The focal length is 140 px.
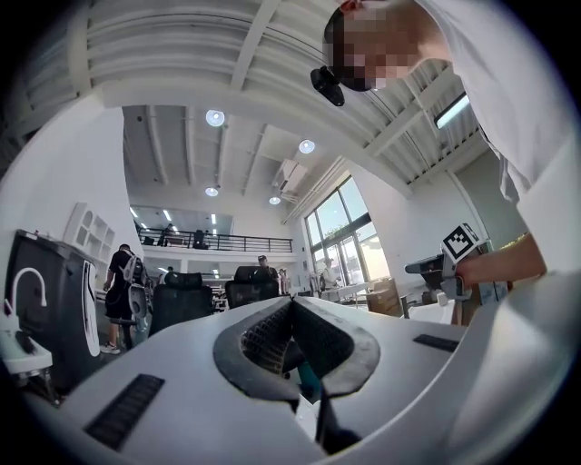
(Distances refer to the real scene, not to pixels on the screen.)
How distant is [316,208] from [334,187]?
142.2cm

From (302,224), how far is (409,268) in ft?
22.447

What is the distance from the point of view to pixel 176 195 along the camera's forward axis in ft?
17.909

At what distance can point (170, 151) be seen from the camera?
4.086m

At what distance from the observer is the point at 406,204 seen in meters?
2.838

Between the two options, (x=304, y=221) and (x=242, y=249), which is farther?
(x=304, y=221)

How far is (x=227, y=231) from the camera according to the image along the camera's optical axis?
732.4 centimetres

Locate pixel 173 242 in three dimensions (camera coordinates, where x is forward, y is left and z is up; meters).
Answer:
(5.155, 5.185, -0.493)

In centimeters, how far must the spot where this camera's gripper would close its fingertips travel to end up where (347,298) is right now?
388.7

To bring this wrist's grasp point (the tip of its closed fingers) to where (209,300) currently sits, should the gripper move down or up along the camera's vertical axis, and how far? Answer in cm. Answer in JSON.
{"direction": "down", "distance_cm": 54.6}

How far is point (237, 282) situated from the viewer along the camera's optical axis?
1.239 m

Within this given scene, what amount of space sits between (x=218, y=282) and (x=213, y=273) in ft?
1.574

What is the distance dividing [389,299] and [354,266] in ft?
6.169

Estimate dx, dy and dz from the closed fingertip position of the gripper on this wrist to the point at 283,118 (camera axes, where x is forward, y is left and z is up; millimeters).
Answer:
(1031, 58, 1185)

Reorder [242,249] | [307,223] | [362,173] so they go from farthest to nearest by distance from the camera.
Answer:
1. [307,223]
2. [242,249]
3. [362,173]

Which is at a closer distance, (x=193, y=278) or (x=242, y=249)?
(x=193, y=278)

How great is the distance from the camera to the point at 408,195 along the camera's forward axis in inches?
105.76

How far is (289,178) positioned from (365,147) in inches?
155.32

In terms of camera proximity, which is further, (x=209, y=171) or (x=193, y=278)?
(x=209, y=171)

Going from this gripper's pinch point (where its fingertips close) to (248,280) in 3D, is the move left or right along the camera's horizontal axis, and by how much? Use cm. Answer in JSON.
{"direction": "left", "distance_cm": 40.8}

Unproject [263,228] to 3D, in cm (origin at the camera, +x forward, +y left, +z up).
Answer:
(719.0, 132.2, 19.3)

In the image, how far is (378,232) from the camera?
139.51 inches

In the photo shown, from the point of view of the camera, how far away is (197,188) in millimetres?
6050

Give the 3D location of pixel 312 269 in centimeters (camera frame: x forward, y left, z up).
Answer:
(616.8, -110.8, -172.1)

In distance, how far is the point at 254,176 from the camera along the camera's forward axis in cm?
622.6

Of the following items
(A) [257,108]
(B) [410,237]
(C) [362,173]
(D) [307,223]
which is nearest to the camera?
(A) [257,108]

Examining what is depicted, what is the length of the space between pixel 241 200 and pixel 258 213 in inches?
45.21
